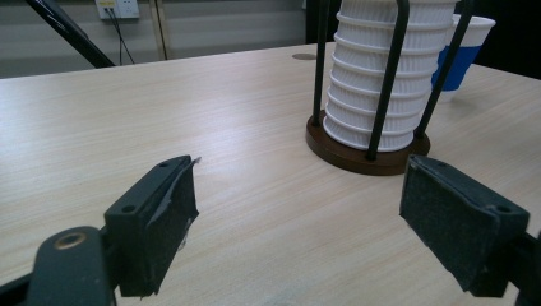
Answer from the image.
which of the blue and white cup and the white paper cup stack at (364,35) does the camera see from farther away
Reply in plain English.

The blue and white cup is more distant.

